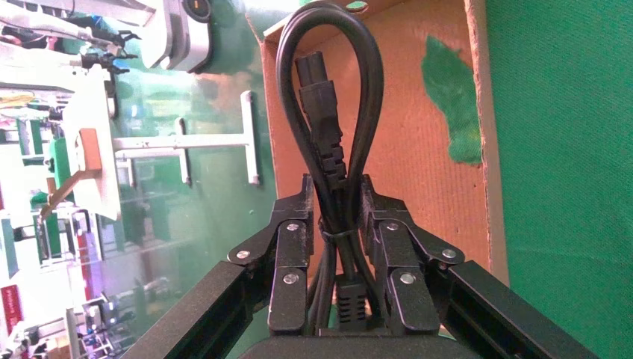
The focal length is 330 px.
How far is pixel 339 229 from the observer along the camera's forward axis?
0.154 m

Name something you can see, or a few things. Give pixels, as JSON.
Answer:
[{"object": "power cord", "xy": [328, 135]}]

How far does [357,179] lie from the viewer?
0.149m

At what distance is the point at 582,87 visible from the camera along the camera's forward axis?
0.191 m

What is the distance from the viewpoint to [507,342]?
0.083 metres

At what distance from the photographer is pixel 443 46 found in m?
0.246

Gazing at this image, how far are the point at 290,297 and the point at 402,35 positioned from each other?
0.251m

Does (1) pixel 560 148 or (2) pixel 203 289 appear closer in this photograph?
(2) pixel 203 289

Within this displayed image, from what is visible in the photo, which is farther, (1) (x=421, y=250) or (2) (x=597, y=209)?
(2) (x=597, y=209)

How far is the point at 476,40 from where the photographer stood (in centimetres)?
20.3

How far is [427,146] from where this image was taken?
0.879 ft

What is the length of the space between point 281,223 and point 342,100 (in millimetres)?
238

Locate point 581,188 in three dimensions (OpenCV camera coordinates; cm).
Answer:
(16.1, 0.3, 19.5)

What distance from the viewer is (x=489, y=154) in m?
0.215

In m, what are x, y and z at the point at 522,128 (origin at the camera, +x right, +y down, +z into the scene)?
(0.136, -0.037, 0.214)

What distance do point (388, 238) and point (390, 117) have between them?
19.6 cm

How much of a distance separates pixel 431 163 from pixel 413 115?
0.043m

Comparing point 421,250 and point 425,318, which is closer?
point 425,318
